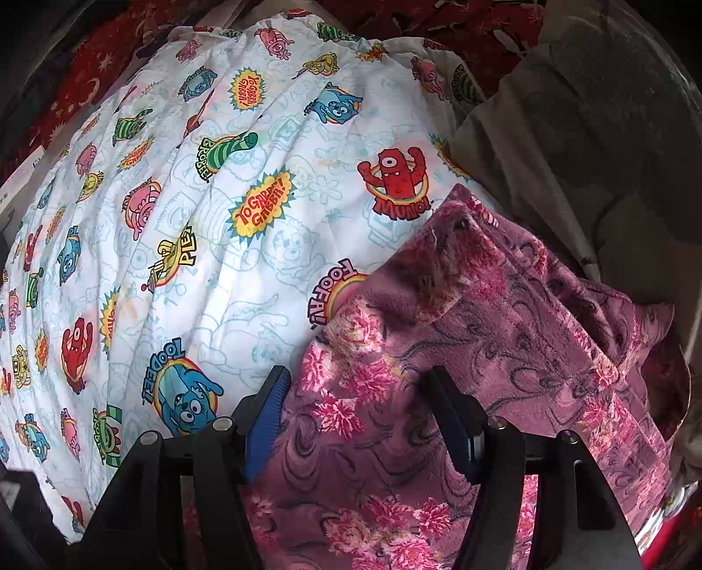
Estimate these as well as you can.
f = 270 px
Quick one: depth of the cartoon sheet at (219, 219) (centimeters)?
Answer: 12.7
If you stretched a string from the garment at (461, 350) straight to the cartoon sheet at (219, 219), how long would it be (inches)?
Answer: 5.4
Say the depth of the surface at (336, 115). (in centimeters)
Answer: 15.0
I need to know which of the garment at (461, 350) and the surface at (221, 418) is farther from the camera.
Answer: garment at (461, 350)
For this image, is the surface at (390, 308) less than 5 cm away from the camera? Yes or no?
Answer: No.
